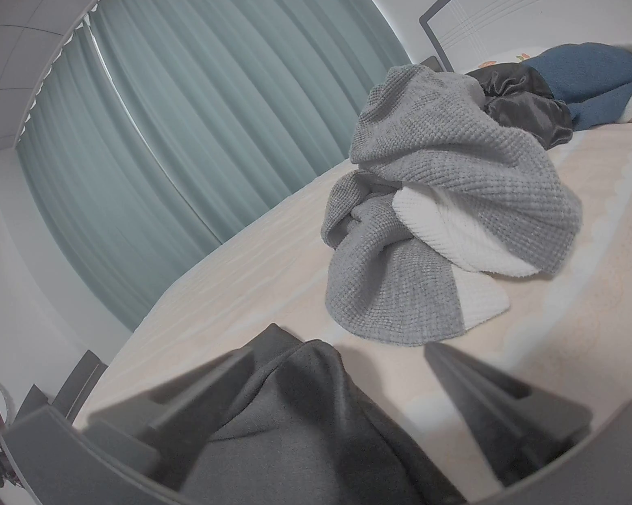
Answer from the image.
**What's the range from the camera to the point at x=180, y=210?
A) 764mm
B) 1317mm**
B

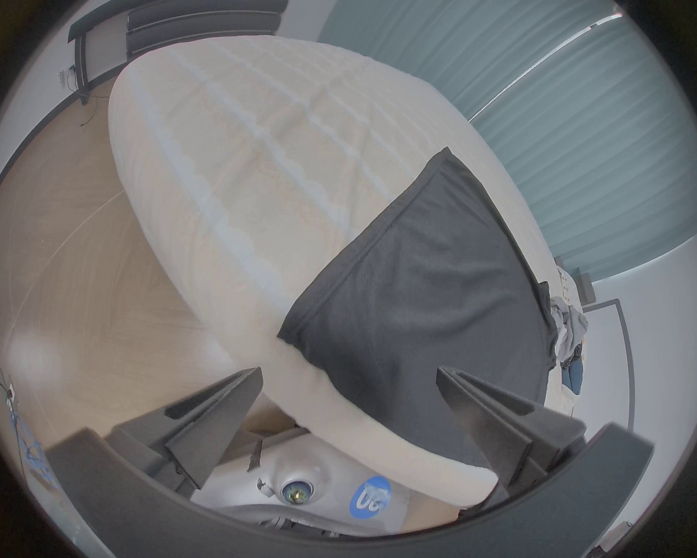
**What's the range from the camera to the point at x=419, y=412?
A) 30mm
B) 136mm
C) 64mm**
B

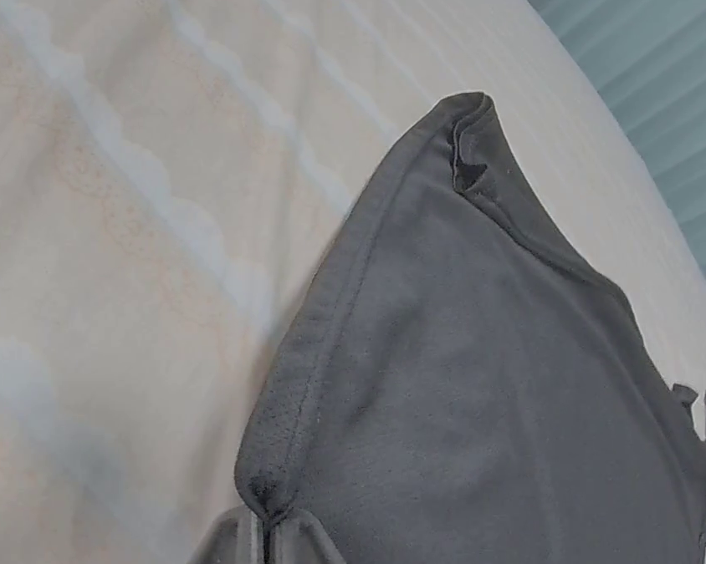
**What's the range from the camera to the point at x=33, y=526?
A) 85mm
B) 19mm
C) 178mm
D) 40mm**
A

